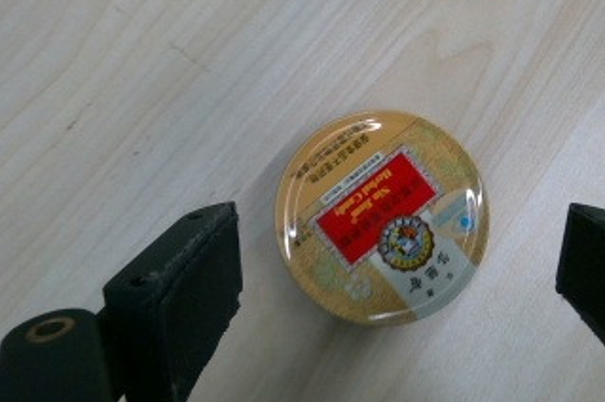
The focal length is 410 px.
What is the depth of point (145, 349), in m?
0.06
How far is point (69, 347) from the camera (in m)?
0.06
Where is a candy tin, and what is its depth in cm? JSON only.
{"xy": [382, 219], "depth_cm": 13.2}
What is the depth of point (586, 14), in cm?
17.2
